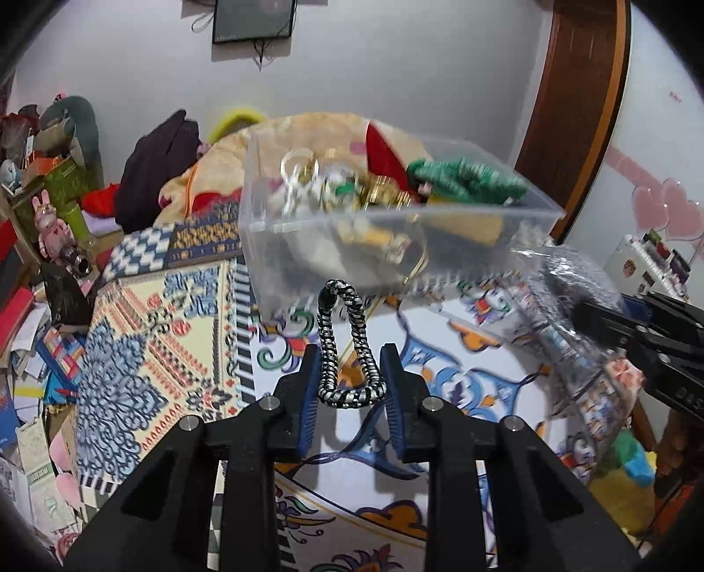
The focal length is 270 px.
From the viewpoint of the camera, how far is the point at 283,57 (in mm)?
1003

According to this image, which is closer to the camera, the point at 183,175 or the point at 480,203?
the point at 480,203

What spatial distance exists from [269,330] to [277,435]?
0.106 meters

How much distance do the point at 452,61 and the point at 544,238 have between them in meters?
1.780

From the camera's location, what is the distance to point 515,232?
181mm

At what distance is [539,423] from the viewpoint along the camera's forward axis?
0.425ft

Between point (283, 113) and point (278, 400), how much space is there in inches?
61.70

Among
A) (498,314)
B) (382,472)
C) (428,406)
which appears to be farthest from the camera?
(498,314)

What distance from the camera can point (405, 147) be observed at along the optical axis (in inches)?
10.45

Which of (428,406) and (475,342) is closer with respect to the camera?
(428,406)

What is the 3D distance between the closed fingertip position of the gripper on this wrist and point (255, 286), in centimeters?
6.6

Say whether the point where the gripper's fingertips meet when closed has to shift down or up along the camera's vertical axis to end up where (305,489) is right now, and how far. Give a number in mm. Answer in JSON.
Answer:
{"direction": "down", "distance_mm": 67}

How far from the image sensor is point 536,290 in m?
0.136

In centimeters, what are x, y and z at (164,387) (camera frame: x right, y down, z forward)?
(-11.7, 6.4, 12.9)

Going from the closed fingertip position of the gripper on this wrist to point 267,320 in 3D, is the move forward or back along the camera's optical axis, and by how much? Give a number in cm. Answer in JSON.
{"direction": "forward", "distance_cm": 4.1}

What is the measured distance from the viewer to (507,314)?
193mm

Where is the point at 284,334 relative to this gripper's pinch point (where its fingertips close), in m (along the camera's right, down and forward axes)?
(-0.043, -0.003, 0.037)

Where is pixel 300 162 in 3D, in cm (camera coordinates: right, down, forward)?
(-3.6, -8.5, 17.2)

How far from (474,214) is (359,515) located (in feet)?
0.595

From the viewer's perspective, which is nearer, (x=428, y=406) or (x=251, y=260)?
(x=428, y=406)

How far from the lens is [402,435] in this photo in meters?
0.069

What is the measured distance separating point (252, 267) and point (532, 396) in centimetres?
19.6

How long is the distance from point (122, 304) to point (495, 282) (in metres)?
0.324

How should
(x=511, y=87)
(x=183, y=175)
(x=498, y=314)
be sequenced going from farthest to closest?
1. (x=511, y=87)
2. (x=183, y=175)
3. (x=498, y=314)

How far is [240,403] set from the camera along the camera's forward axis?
132 millimetres

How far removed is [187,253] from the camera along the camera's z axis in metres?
0.210

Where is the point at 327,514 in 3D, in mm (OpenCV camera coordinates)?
(-12, 112, 96)
